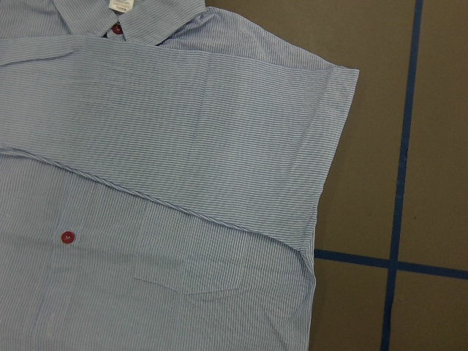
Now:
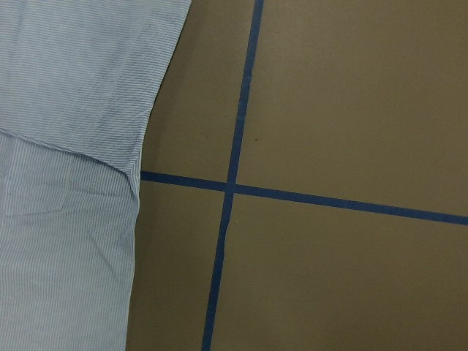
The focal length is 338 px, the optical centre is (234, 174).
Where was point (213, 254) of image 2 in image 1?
[379, 332]
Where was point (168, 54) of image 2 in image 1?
[336, 138]
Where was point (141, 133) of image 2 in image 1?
[315, 213]
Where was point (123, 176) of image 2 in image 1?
[296, 254]
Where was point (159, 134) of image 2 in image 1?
[326, 213]
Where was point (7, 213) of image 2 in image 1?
[187, 292]
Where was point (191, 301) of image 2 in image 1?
out of view
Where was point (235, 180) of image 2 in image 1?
[397, 257]
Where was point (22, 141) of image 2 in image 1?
[202, 220]
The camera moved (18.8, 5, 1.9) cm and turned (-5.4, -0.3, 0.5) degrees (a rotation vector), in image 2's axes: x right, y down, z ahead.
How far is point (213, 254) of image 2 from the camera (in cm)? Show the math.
Match in image 1: (379, 332)
Lens distortion: small
With the camera's turn undone = (379, 332) rotated by (5.4, 0.3, -0.5) degrees = (377, 294)
Shift in x = 377 − 213 = 164 px
Pixels from centre = 377 − 234 = 143 px
Depth = (focal length × move right − pixels from centre × move ahead) ÷ shift = (338 × 18.8 − 143 × 1.9) ÷ 164 = (6354.4 − 271.7) ÷ 164 = 6082.7 ÷ 164 = 37.1 cm
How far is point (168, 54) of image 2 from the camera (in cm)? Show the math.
Match in image 1: (336, 138)
Lens distortion: small
With the camera's turn undone = (336, 138) rotated by (5.4, 0.3, -0.5) degrees = (339, 104)
Shift in x = 339 − 168 = 171 px
Pixels from centre = 339 − 234 = 105 px
Depth = (focal length × move right − pixels from centre × move ahead) ÷ shift = (338 × 18.8 − 105 × 1.9) ÷ 171 = (6354.4 − 199.5) ÷ 171 = 6154.9 ÷ 171 = 36.0 cm
